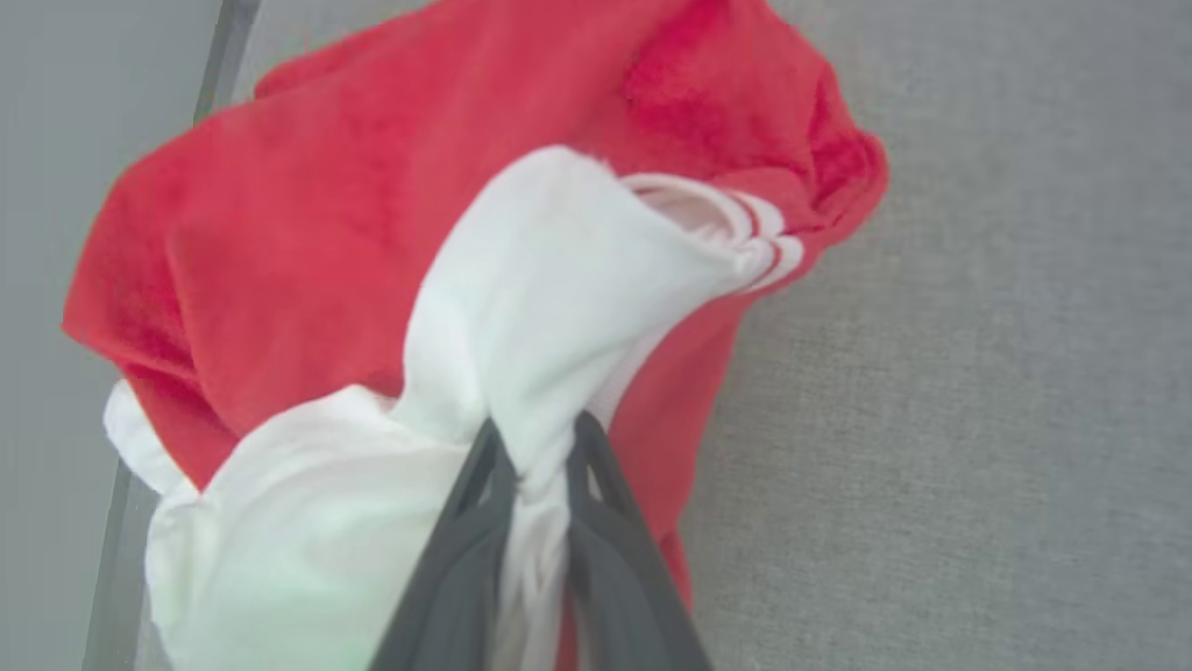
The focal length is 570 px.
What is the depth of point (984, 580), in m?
0.166
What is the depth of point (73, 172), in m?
0.377
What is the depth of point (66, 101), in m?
0.368
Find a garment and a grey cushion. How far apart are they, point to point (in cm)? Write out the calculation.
Garment: pixel (268, 233), depth ≈ 16.2 cm
Grey cushion: pixel (998, 521), depth ≈ 16.7 cm
Offset across the image ≈ 23.0 cm
Depth offset = 16.7 − 16.2 = 0.5 cm
Straight-line distance = √(offset across the image² + depth offset²) = √(23.0² + 0.5²) = 23.0 cm
